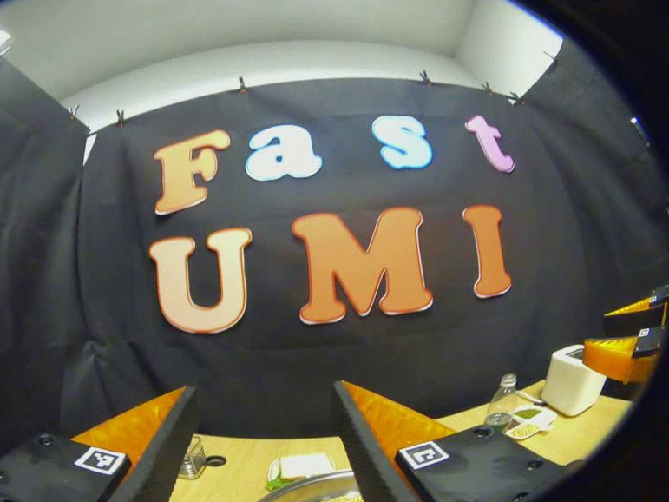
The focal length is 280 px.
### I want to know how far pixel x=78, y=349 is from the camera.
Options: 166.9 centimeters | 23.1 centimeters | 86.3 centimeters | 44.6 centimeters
44.6 centimeters

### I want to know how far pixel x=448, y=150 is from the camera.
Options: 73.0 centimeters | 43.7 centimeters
73.0 centimeters

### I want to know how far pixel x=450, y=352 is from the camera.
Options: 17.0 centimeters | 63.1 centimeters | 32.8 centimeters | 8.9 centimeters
63.1 centimeters

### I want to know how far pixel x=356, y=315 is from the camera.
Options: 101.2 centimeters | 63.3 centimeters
63.3 centimeters

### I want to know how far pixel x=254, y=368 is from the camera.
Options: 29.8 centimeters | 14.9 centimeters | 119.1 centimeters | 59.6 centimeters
59.6 centimeters

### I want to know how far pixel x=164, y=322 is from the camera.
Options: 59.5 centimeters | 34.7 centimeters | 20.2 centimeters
59.5 centimeters

